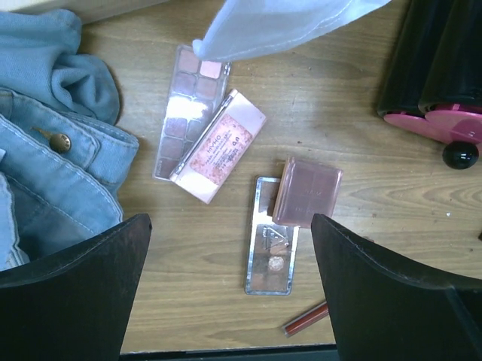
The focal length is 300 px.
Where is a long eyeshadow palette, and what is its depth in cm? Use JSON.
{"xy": [199, 82], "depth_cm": 28.3}
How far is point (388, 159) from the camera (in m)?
0.327
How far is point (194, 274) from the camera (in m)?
0.318
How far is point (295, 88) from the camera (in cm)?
30.2
